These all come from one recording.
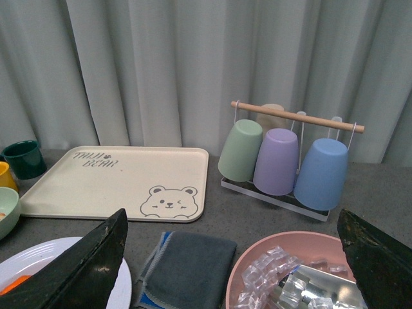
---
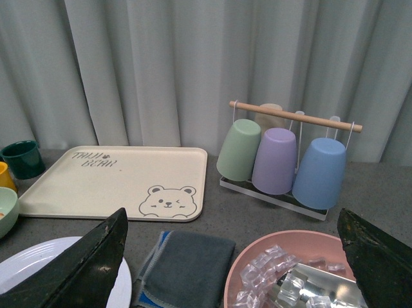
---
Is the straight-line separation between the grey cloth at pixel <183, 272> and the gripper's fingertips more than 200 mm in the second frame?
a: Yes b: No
a

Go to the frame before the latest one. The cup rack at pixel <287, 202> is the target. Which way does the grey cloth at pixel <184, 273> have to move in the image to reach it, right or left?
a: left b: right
b

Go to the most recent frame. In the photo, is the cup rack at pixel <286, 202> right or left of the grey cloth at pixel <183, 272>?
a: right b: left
a

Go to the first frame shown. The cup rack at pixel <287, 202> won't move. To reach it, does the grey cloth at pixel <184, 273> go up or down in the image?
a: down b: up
b

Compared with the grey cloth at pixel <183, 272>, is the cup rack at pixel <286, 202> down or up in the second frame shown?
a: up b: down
a

